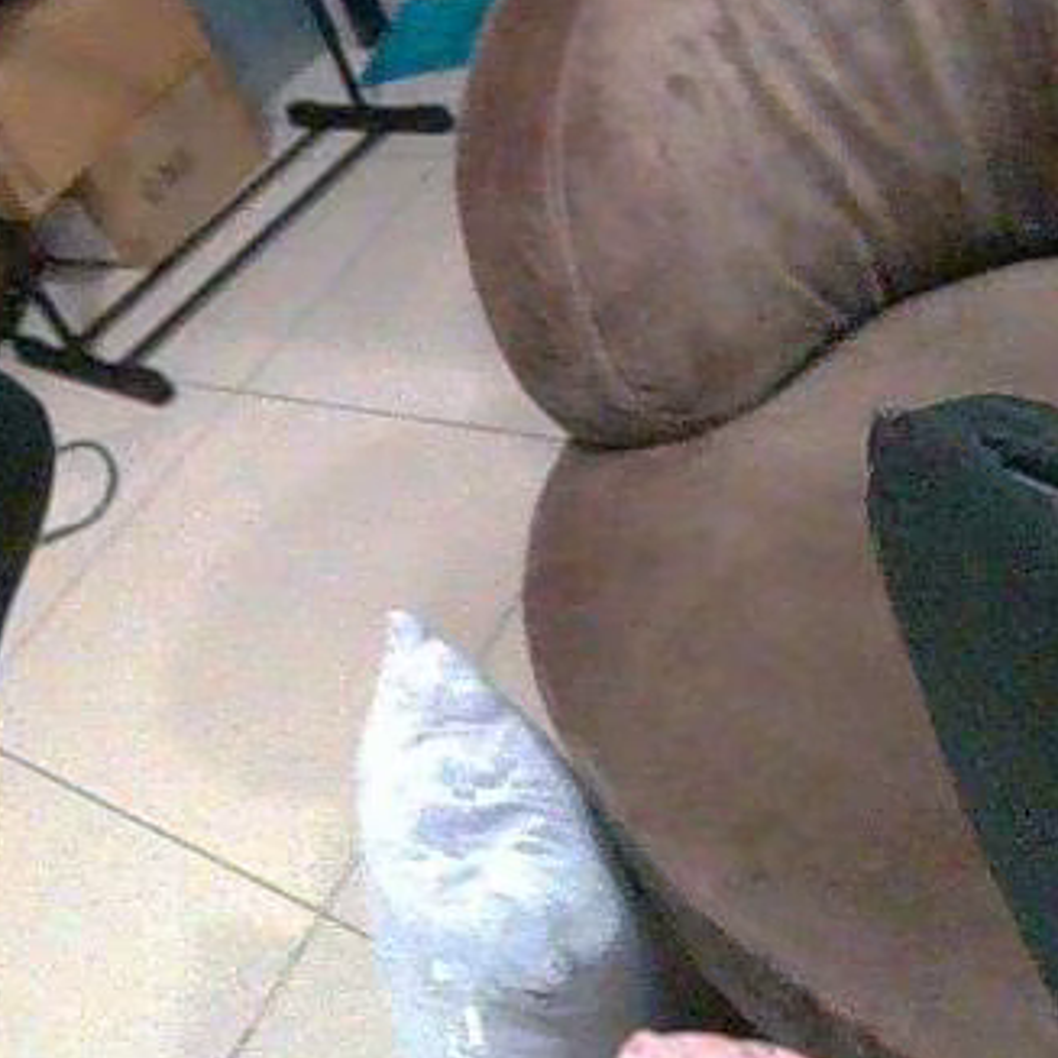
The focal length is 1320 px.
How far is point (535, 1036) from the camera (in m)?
0.632
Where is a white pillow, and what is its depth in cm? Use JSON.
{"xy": [516, 965], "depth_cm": 61.6}
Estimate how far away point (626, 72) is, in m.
0.756
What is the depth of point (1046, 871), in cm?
8.0
